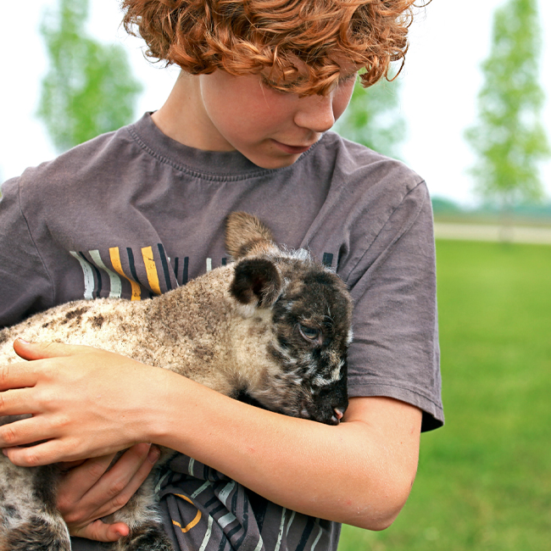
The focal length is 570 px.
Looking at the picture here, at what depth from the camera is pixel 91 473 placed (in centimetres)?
235

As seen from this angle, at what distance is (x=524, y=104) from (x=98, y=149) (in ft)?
154

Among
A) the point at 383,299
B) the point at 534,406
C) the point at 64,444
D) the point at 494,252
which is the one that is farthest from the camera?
the point at 494,252

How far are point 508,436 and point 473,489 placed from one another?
1.75 m

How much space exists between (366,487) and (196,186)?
62.5 inches

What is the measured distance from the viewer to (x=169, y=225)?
108 inches

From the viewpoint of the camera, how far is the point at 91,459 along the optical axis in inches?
93.5

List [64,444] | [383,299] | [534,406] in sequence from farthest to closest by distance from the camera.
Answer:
[534,406] → [383,299] → [64,444]

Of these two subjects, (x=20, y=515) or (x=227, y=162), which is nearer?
(x=20, y=515)

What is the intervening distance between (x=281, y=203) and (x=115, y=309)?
3.08 ft

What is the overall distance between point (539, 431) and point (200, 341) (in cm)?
721

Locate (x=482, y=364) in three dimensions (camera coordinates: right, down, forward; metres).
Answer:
(4.27, 1.82, 11.64)

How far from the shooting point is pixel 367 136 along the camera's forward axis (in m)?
21.2

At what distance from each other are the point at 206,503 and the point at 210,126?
1.75 m

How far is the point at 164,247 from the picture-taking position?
2.68m

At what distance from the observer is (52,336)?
255 cm

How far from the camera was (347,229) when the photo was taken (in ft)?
8.64

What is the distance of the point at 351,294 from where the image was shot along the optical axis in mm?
2604

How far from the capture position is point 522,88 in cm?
4309

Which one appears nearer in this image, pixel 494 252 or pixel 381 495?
pixel 381 495

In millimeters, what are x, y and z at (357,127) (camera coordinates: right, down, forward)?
(2966, -5363, 20500)

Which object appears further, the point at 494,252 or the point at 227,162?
the point at 494,252

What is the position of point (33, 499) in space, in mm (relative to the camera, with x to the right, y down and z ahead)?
(-1008, 934, 2355)
